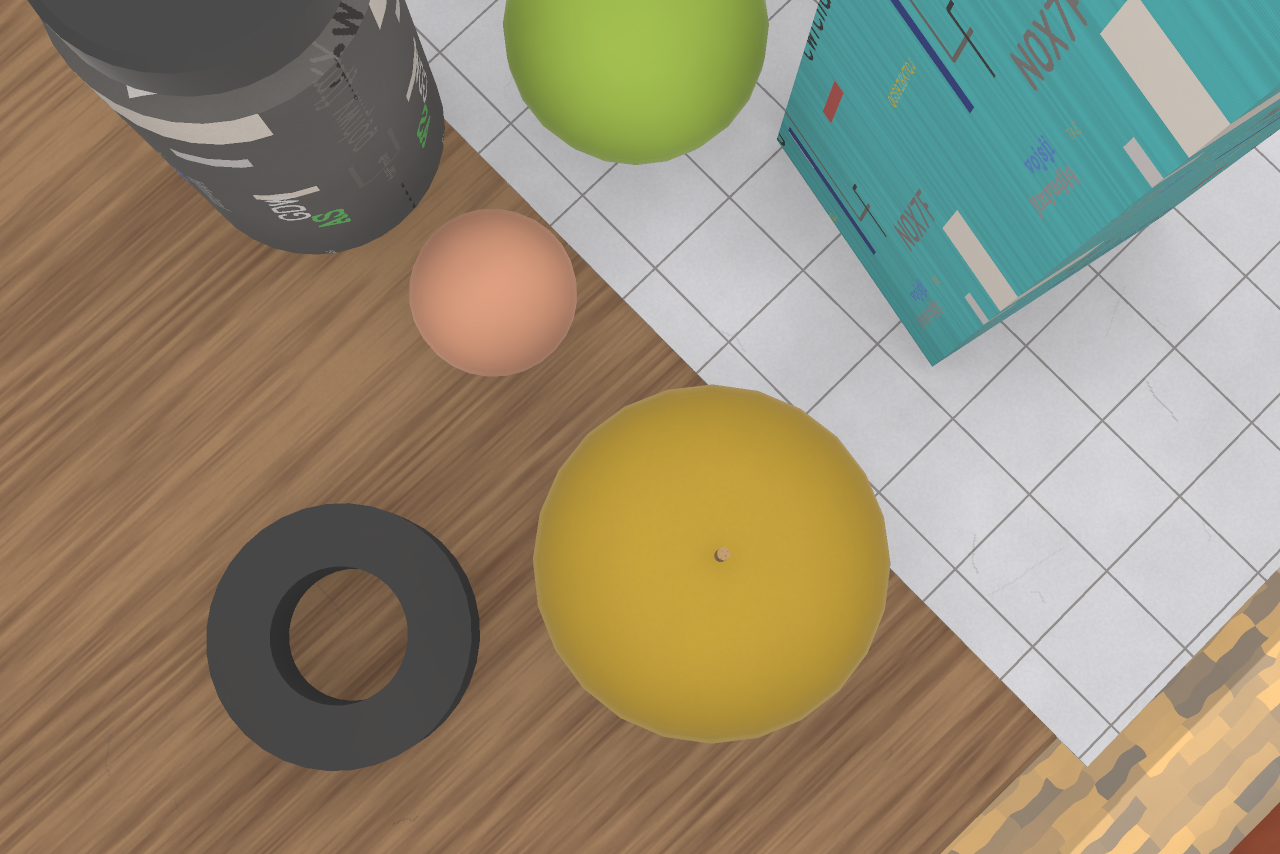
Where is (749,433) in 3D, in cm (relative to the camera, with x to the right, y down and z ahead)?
(2.2, 0.1, 29.6)

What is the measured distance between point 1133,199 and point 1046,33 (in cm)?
2.8

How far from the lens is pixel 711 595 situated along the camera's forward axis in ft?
0.932

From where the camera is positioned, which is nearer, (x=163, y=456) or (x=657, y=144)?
(x=657, y=144)

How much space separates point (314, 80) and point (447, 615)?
0.426ft

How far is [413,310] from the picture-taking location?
338 millimetres

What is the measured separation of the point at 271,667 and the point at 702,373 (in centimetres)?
12.5

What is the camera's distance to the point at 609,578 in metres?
0.289

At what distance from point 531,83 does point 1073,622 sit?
18.4 centimetres

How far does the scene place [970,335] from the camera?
1.051 ft

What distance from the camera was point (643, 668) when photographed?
29.0 cm

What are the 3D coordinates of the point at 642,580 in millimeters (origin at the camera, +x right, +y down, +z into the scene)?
(1, 30, 286)

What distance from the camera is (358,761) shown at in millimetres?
331

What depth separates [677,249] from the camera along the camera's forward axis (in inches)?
14.39

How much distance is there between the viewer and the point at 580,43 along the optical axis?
1.039 ft

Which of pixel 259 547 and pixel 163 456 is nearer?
pixel 259 547

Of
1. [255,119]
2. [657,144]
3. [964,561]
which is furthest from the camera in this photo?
[964,561]

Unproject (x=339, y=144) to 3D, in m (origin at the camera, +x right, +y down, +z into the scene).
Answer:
(-0.061, -0.058, 0.295)

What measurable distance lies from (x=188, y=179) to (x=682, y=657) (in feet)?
0.489

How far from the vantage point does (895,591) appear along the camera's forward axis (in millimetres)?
356

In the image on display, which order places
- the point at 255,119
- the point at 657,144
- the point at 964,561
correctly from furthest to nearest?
the point at 964,561 > the point at 657,144 > the point at 255,119

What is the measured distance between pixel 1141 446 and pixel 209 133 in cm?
23.2

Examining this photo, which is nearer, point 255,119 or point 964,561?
point 255,119
